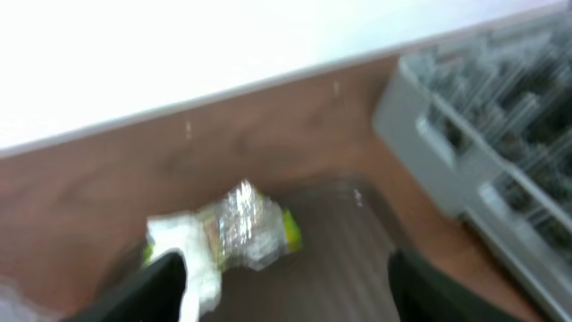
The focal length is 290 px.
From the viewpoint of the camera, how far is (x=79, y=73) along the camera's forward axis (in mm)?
327

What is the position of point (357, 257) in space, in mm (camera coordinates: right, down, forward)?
(72, 98, 298)

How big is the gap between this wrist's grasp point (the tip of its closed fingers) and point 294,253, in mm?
211

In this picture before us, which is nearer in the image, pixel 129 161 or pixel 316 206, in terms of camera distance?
pixel 316 206

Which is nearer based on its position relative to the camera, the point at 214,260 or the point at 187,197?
the point at 214,260

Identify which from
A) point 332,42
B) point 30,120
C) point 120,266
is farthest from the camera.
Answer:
point 332,42

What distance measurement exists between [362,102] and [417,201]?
17.1cm

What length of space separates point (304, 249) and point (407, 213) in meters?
0.129

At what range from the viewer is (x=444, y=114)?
0.297 m

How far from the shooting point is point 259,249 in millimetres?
282

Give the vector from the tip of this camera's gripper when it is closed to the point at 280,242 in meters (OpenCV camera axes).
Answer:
(-0.007, 0.051, 0.206)

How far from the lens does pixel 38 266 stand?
28.1cm

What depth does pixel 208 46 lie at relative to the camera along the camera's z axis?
365mm

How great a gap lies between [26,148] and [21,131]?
0.91 inches

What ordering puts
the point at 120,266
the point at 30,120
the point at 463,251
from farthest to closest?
1. the point at 30,120
2. the point at 463,251
3. the point at 120,266

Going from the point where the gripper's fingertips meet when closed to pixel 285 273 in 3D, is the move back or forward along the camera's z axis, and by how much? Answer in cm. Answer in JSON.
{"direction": "forward", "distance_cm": 19.0}

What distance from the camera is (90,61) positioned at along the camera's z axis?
322 millimetres

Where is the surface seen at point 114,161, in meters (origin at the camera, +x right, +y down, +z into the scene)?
(-0.213, 0.000, 0.355)

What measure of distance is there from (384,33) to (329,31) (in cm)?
11.1

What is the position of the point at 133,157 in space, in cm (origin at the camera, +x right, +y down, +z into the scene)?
(-19.2, -0.4, 36.0)

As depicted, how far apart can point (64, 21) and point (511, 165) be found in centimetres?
44.0

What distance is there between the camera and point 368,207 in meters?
0.331

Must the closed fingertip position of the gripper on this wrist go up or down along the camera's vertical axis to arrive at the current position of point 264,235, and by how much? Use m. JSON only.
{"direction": "down", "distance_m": 0.039}

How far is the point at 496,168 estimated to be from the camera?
10.18 inches

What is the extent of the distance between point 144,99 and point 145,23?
106mm

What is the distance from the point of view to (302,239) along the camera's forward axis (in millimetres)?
306

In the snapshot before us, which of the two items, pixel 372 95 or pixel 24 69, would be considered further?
pixel 372 95
